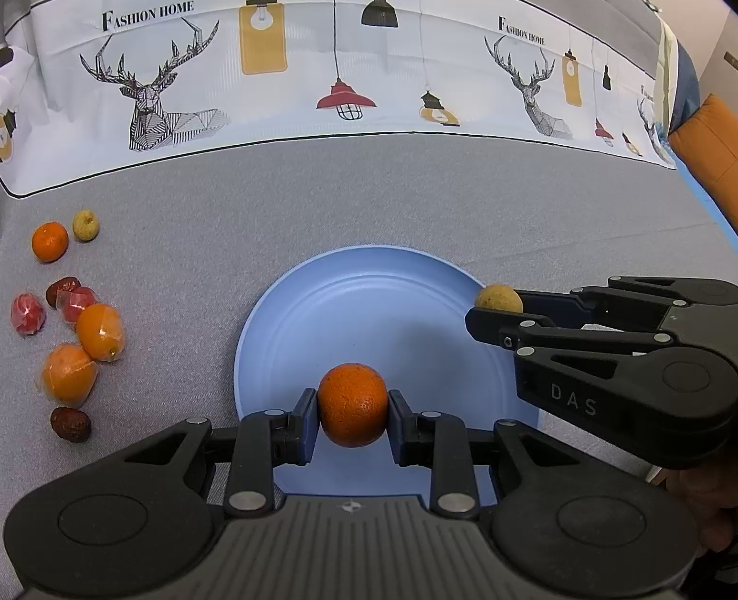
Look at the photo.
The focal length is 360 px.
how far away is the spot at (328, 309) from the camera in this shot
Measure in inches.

9.7 inches.

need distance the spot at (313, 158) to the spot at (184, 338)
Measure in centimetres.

23.2 centimetres.

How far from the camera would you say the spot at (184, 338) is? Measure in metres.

0.220 metres.

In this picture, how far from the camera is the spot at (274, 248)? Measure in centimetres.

27.9 centimetres.

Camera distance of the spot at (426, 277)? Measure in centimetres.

27.2 centimetres.

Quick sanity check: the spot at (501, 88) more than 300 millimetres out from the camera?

Yes.

